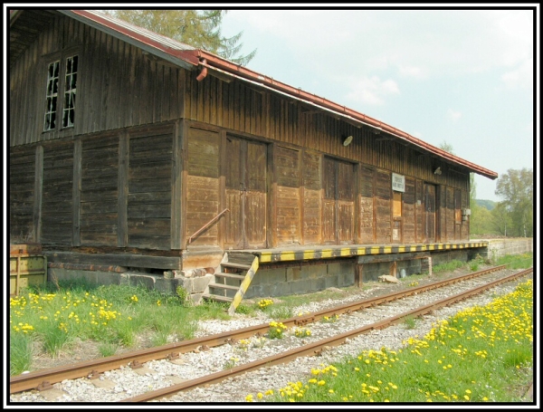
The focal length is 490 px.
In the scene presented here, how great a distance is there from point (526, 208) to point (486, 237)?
12658 millimetres

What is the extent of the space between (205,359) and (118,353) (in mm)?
1105

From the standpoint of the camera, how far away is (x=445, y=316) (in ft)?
30.3

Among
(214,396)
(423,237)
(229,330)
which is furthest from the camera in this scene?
(423,237)

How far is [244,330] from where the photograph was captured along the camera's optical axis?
277 inches

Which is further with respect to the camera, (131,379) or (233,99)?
(233,99)

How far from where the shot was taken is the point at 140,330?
6910 millimetres

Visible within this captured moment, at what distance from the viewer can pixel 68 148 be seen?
1150cm

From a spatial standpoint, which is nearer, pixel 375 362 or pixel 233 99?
pixel 375 362

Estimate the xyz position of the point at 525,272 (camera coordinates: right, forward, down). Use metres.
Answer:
(9.31, 17.91, 2.42)

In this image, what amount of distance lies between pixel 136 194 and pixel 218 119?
2299mm

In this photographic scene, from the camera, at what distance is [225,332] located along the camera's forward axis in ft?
22.5

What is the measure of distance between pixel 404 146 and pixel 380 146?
192 centimetres

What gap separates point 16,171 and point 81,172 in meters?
2.78

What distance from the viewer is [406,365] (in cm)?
525

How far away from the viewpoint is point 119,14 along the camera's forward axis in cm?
2594

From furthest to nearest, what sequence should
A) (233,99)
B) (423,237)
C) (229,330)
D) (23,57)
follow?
(423,237) > (23,57) > (233,99) > (229,330)

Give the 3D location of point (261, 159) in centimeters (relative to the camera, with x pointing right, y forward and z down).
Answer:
(-22, 1140, -108)

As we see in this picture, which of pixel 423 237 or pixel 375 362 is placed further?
pixel 423 237

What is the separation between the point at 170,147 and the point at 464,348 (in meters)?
6.27

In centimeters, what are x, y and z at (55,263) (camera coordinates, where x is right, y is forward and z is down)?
(-504, 1141, 135)

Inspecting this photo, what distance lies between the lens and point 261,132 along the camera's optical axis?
11219 millimetres

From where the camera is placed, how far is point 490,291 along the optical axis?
13016mm
